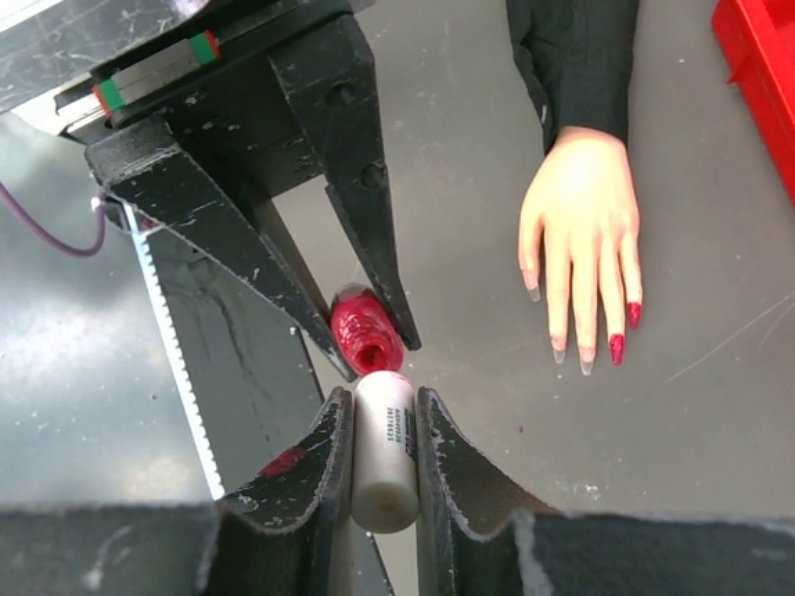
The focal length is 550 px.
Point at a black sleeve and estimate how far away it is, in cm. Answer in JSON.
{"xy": [572, 36], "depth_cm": 40.1}
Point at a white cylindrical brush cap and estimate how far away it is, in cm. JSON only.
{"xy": [384, 460], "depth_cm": 11.4}
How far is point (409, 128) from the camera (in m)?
0.475
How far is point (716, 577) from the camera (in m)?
0.032
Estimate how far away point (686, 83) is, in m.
0.428
